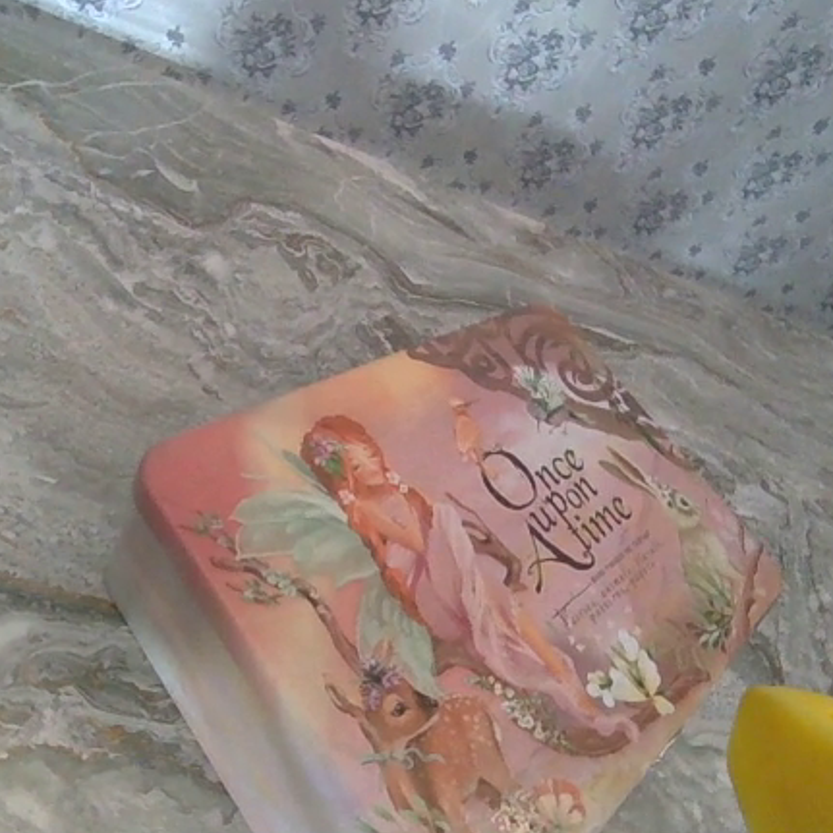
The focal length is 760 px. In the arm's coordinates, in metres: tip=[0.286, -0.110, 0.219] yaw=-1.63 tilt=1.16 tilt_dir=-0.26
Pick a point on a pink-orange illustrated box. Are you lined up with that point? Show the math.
Pink-orange illustrated box: pixel (451, 598)
Going straight down, the gripper lands: below the picture
Error right in the picture ≈ 0.090 m
Error up in the picture ≈ 0.091 m
Picture right, in the arm's axes = (cos(yaw), sin(yaw)) = (cos(-1.63), sin(-1.63)) = (-0.059, -0.998)
Picture up, in the arm's axes = (-sin(yaw), cos(yaw)) = (0.998, -0.059)
Move = error right * picture right + error up * picture up = 0.090 * (-0.059, -0.998) + 0.091 * (0.998, -0.059) = (0.086, -0.095) m
Target = tip + move = (0.286, -0.110) + (0.086, -0.095) = (0.372, -0.205) m
Distance to move = sqrt(0.086^2 + (-0.095)^2) = 0.128 m
Lined up (within 0.02 m)? 0.128 >= 0.02, so no
